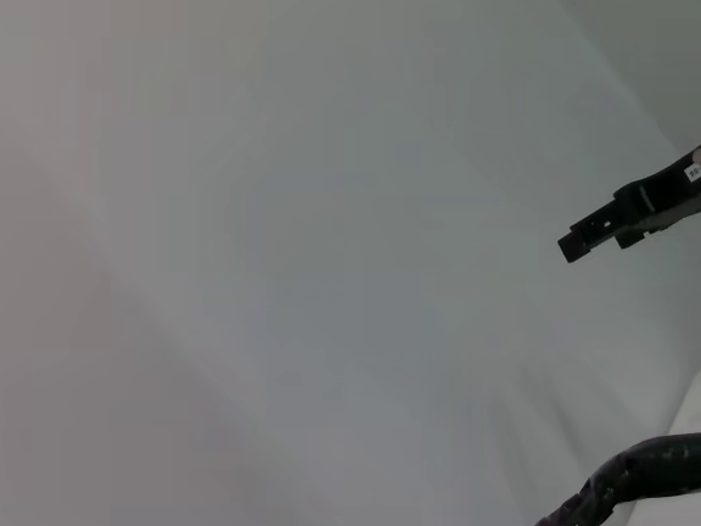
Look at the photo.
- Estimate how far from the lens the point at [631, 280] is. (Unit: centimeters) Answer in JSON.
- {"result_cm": 70.7}
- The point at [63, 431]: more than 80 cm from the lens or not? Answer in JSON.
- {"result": false}
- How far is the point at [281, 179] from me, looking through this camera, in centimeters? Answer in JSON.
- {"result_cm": 53.5}
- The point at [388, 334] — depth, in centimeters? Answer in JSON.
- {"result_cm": 51.8}
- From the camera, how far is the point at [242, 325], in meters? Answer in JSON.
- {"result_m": 0.454}
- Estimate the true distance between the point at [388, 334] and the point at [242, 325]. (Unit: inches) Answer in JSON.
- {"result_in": 4.5}
